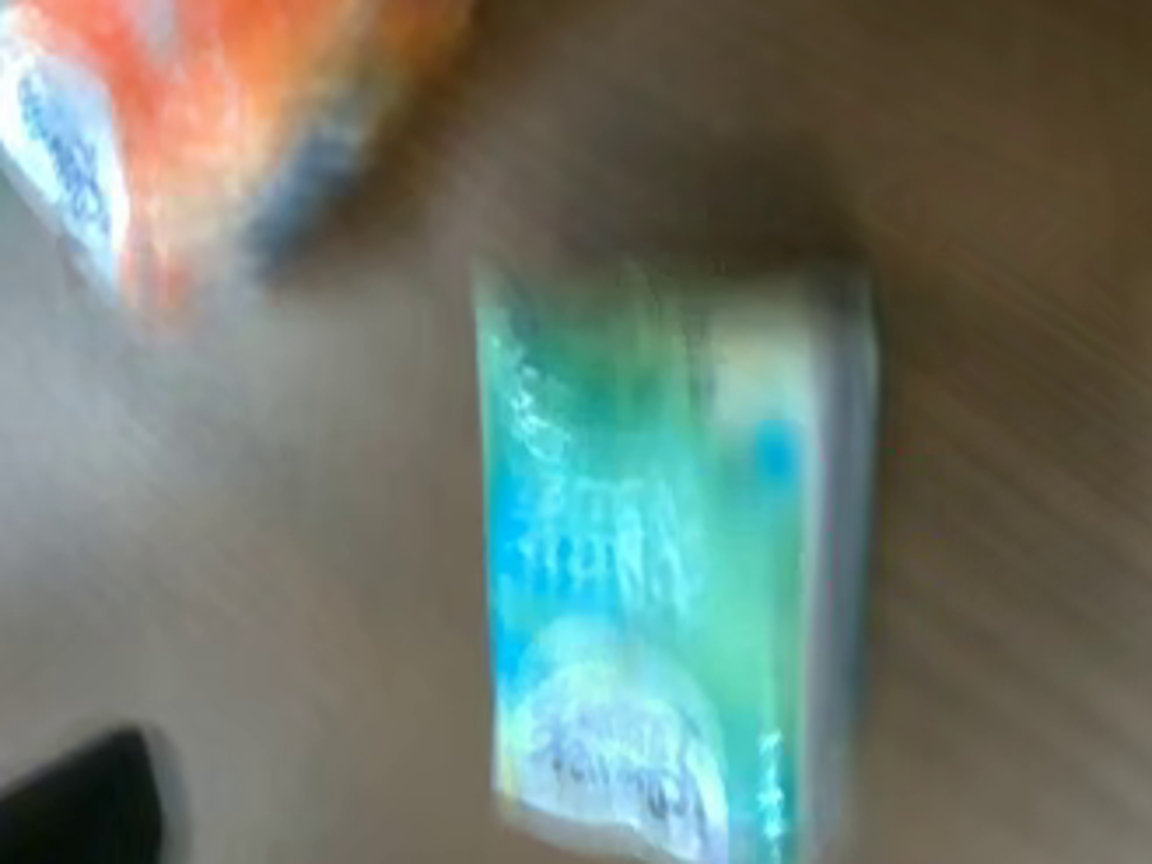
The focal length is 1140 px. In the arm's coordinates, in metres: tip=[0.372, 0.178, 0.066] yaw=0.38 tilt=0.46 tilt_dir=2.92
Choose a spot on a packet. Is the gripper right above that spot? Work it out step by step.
Packet: pixel (232, 8)
Where the gripper would land: (913, 539)
Offset right in the picture: about -0.091 m
Offset up in the picture: about 0.073 m
Picture right, in the arm's axes = (cos(yaw), sin(yaw)) = (cos(0.38), sin(0.38)) = (0.929, 0.371)
Picture up, in the arm's axes = (-sin(yaw), cos(yaw)) = (-0.371, 0.929)
Move = offset right * picture right + offset up * picture up = -0.091 * (0.929, 0.371) + 0.073 * (-0.371, 0.929) = (-0.112, 0.034) m
Target = tip + move = (0.372, 0.178) + (-0.112, 0.034) = (0.260, 0.212) m
Distance to move = sqrt((-0.112)^2 + 0.034^2) = 0.117 m
Lined up (within 0.02 m)? 0.117 >= 0.02, so no
